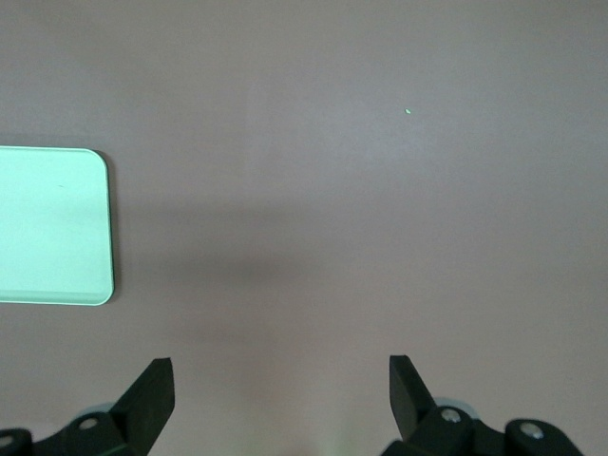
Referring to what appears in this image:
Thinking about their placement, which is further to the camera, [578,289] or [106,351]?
[106,351]

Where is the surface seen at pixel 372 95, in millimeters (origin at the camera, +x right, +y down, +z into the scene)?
(103, -208, 568)

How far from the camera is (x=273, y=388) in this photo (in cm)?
66.6

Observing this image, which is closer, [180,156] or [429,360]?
[180,156]

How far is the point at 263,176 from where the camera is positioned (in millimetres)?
595

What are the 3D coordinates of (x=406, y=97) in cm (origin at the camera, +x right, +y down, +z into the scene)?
(15.4, -20.5, 56.7)

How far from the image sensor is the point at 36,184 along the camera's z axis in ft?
1.973

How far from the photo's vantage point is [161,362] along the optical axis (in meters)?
0.142

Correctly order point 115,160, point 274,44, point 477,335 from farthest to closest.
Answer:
point 477,335 > point 115,160 > point 274,44

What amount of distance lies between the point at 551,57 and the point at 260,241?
53.3 cm

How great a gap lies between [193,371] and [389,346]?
0.355m

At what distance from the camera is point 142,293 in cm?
63.7

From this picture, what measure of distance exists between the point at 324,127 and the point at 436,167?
190 mm

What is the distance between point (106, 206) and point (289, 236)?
30.6 centimetres

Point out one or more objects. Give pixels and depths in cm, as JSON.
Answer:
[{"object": "tray", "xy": [52, 228], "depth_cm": 61.5}]

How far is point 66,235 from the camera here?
61.7 centimetres

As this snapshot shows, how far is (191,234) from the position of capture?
615 millimetres

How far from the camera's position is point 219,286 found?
632 millimetres
